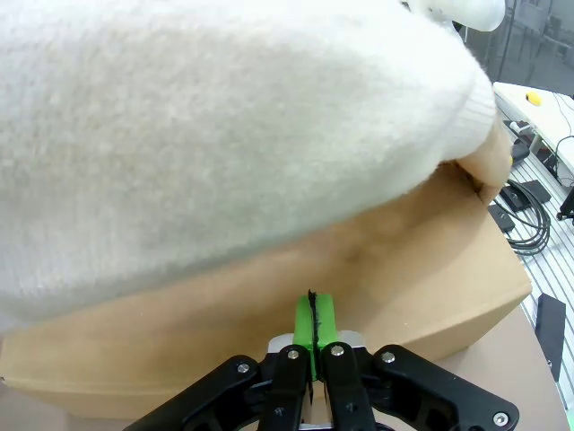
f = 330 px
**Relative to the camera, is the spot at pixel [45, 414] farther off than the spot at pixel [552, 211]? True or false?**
false

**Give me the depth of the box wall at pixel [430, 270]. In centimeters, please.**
18.5

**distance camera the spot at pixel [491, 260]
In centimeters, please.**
18.7

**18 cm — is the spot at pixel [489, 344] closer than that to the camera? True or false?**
false

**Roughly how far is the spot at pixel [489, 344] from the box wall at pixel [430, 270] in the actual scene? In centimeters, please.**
14.8

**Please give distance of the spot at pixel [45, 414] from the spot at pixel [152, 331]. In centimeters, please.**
18.7

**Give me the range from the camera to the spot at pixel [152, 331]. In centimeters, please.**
16.0

